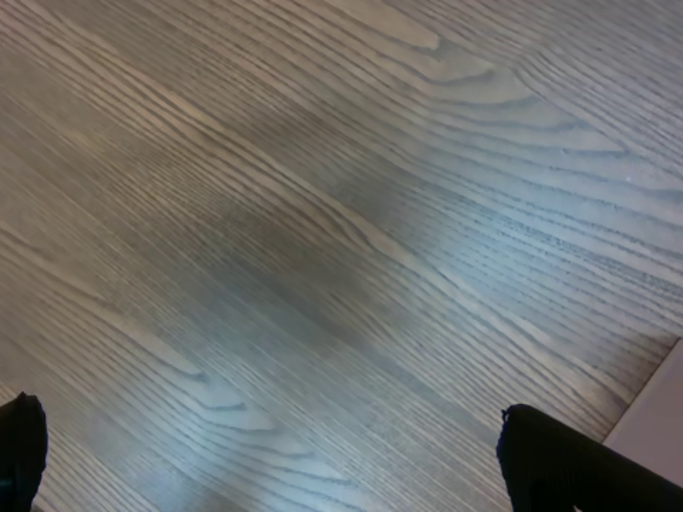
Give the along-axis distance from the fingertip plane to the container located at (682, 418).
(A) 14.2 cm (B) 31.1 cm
A
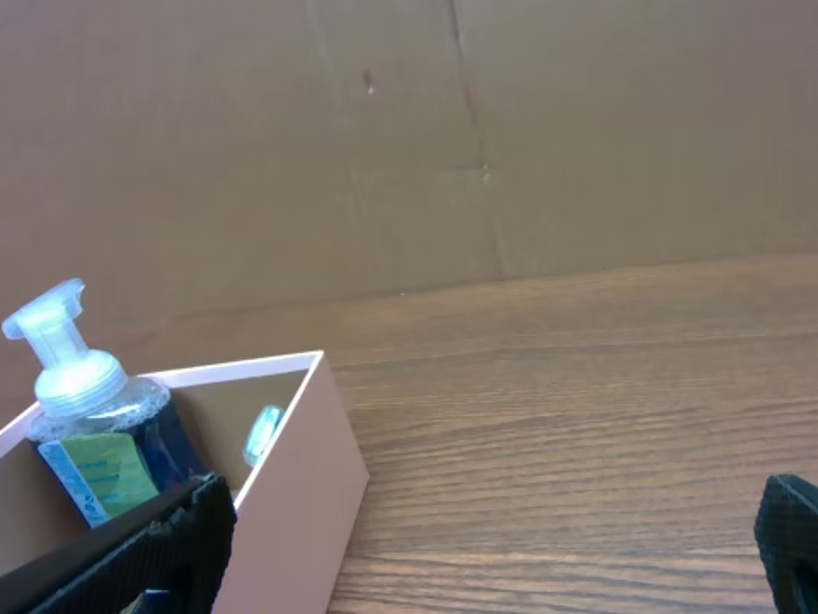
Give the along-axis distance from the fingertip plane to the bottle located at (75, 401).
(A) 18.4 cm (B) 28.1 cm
A
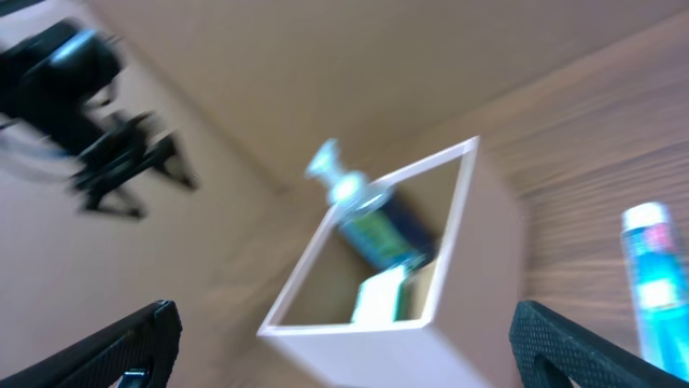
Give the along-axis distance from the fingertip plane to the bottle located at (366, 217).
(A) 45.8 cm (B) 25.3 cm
B
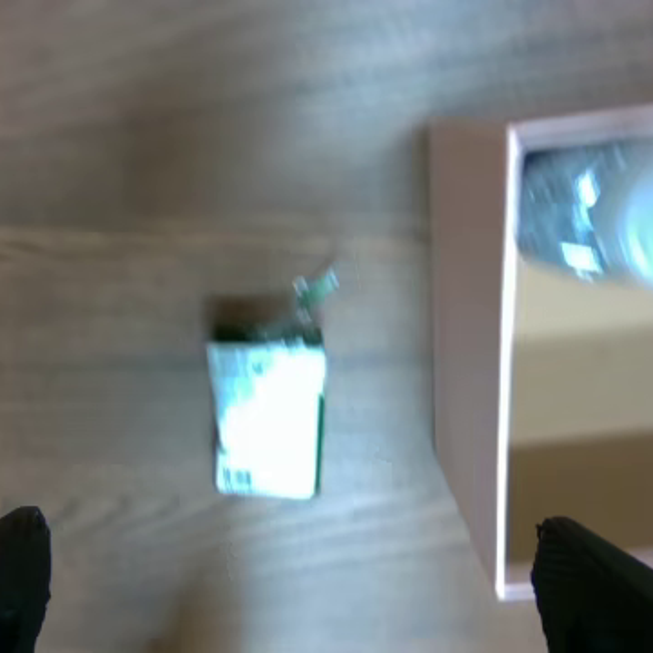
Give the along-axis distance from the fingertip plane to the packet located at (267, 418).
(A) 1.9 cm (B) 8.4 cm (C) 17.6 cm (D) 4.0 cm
C
